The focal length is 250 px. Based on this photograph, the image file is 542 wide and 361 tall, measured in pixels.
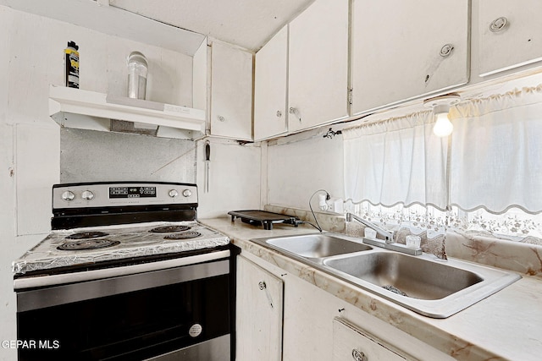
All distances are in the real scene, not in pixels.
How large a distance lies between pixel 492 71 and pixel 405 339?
73 cm

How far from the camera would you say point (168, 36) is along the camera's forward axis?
67.7 inches

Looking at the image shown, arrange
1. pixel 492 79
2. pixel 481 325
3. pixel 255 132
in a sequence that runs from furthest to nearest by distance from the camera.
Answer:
pixel 255 132
pixel 492 79
pixel 481 325

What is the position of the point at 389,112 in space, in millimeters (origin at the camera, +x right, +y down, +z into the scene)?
(569, -331, 1214)

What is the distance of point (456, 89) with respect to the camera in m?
0.77

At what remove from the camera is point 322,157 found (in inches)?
65.1

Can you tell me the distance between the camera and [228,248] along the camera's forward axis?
54.4 inches

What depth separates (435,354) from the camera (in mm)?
542

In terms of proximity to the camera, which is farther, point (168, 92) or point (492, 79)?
point (168, 92)

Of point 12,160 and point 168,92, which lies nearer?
point 12,160

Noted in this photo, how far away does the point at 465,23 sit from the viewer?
0.73 meters

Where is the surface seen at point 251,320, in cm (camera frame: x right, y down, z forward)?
(-10, 69, 124)

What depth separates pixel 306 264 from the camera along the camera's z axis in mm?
917

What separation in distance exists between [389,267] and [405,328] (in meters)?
0.60

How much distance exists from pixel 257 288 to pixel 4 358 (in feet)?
4.66

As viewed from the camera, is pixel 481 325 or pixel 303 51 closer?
pixel 481 325

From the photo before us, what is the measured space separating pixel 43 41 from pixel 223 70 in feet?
3.48

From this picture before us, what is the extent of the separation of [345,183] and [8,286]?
196cm

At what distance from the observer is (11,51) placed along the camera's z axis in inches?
56.1

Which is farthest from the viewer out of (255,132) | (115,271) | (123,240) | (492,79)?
(255,132)

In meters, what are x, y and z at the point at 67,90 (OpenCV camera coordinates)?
(-0.99, -0.44, 1.23)

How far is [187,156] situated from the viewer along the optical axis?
6.30ft

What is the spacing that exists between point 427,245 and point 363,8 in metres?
1.03
